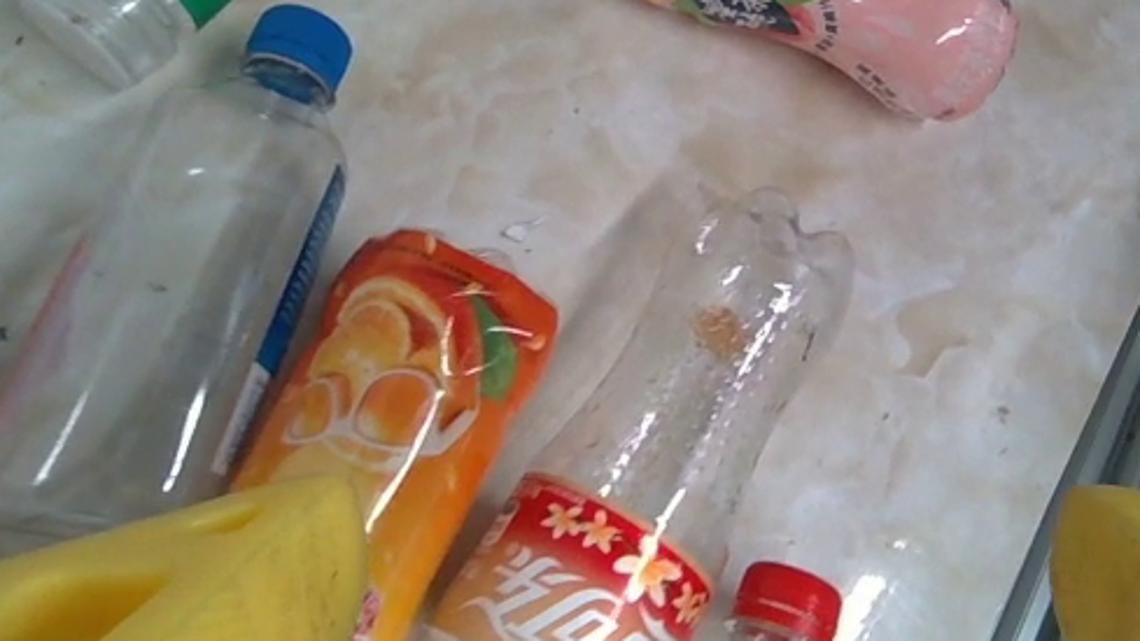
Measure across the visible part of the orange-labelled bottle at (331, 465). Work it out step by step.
Physical size: about 5.5 cm
Opposite edges: (258, 431), (461, 526)
Apparent size = sqrt((461 - 258)^2 + (526 - 431)^2) = 224 px
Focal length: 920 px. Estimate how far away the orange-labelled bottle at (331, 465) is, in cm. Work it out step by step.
Distance from the camera = focal length * physical size / apparent size = 920 * 5.5 / 224 = 22.6 cm
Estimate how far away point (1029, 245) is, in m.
0.400
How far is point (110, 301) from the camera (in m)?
0.237
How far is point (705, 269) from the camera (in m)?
0.315
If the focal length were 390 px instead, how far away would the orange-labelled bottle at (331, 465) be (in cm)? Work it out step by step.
Distance from the camera = focal length * physical size / apparent size = 390 * 5.5 / 224 = 9.6 cm
